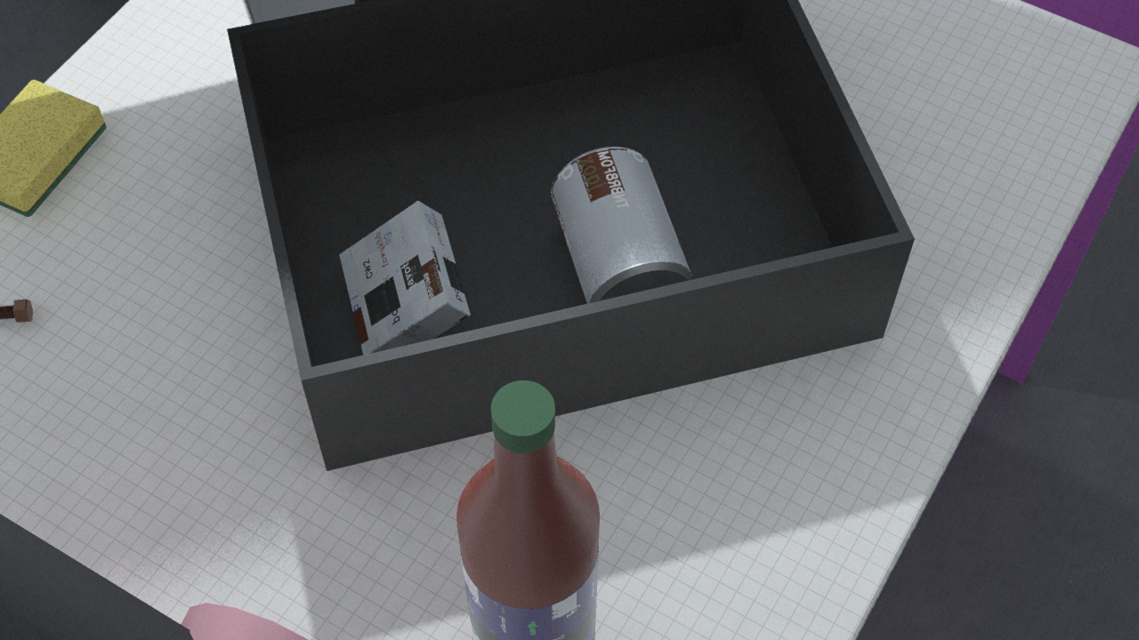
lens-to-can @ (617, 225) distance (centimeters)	106
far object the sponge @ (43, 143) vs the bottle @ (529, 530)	sponge
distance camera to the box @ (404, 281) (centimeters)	107
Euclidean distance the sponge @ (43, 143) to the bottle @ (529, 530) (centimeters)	59
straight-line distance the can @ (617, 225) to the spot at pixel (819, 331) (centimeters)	16
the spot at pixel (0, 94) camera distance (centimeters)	225
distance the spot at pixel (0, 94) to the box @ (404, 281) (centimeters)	141
